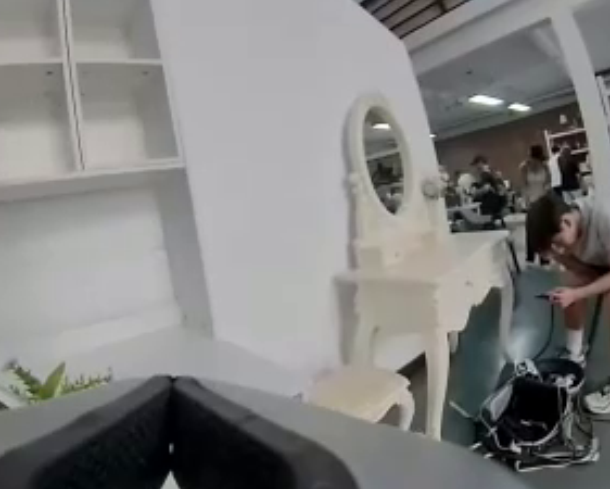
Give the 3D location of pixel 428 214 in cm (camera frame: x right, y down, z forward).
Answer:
(73.8, -17.1, 203.6)

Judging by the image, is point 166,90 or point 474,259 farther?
point 474,259

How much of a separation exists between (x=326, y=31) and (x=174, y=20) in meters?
0.908

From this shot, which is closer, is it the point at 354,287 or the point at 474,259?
the point at 474,259

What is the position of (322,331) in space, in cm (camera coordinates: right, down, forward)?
(8.7, 38.5, 150.8)

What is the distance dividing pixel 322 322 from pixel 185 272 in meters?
0.743

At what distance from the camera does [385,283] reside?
139.6cm

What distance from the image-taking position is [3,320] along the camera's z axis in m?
0.671

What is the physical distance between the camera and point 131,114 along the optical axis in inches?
37.20

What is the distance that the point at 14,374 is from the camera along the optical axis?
34.4 centimetres

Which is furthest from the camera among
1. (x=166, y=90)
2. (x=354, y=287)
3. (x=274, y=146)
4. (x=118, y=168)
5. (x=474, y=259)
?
(x=354, y=287)

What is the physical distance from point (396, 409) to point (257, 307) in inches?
26.38

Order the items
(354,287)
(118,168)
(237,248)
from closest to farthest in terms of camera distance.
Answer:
(118,168), (237,248), (354,287)

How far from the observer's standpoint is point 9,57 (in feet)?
2.118

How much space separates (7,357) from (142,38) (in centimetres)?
109.8

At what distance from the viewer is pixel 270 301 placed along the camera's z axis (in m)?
1.306

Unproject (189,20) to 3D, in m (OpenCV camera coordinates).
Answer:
(-0.395, -0.894, 1.084)

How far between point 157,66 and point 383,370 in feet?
4.316

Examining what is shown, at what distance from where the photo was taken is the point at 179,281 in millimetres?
1017

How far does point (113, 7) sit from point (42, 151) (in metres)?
0.552

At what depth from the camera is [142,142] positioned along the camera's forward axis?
97.2cm

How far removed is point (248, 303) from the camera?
1.233m

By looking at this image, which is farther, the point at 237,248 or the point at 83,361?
the point at 237,248
